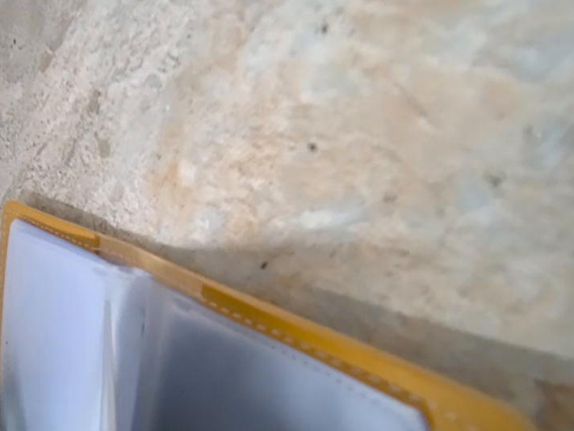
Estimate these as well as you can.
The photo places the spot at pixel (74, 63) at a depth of 158 millimeters.
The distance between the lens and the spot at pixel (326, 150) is 103 millimeters.
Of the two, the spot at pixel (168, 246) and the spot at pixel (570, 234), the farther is the spot at pixel (168, 246).
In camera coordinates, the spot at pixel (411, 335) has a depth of 91 millimeters.
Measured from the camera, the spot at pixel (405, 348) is 92 millimeters away.
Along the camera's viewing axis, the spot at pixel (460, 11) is 92 millimeters out.
